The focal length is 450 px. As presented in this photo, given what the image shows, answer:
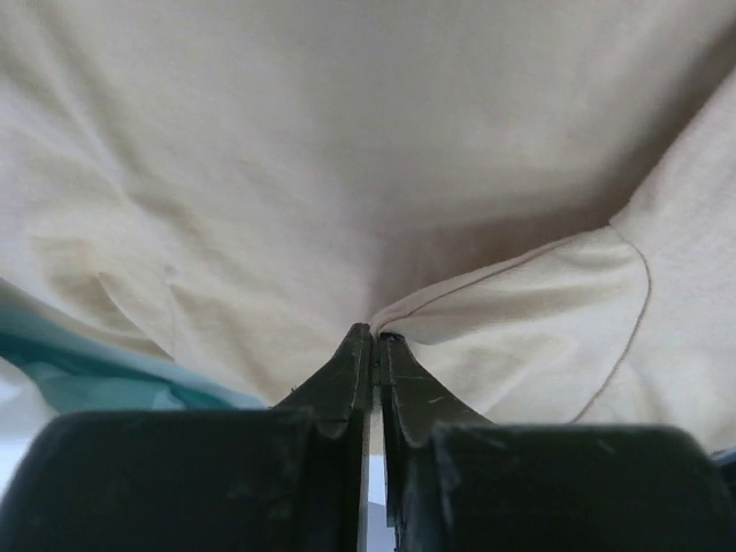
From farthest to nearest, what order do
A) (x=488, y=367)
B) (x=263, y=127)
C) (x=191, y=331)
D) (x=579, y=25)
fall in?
(x=191, y=331) > (x=488, y=367) > (x=263, y=127) > (x=579, y=25)

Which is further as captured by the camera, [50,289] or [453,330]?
[50,289]

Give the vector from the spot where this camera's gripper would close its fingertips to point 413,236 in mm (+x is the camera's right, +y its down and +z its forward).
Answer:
(13, -33, 9)

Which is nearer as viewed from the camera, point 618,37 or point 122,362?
point 618,37

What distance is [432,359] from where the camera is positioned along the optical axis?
168 mm

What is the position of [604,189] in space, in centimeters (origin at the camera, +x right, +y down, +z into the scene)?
(6.6, -2.5, 12.8)

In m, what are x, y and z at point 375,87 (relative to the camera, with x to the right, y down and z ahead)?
(0.000, -0.050, 0.119)

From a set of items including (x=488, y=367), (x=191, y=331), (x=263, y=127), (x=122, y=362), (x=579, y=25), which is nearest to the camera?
(x=579, y=25)

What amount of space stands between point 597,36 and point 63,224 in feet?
0.658

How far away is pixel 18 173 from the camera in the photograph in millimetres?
167

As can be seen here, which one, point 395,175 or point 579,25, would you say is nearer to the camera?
point 579,25

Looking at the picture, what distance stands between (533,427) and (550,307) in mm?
124

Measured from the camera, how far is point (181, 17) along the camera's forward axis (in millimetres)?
115

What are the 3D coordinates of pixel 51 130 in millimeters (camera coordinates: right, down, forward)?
(-107, -49, 148)

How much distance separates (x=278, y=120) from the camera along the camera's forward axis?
0.435ft

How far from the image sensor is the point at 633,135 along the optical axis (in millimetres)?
114

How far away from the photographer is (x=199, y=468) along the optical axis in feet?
0.104

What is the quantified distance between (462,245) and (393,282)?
35mm

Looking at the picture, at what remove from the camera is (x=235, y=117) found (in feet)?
0.443

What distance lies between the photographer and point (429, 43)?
10.7cm

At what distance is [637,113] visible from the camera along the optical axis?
110mm

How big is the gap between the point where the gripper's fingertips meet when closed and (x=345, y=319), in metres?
0.049

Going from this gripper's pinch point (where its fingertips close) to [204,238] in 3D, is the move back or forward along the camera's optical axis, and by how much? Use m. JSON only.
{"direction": "forward", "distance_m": 0.025}

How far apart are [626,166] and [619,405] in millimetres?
113

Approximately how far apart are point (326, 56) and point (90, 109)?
0.081m

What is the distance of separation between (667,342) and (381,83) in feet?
0.448

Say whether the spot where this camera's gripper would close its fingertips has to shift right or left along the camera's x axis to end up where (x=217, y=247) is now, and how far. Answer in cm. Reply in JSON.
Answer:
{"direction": "left", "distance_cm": 6.3}
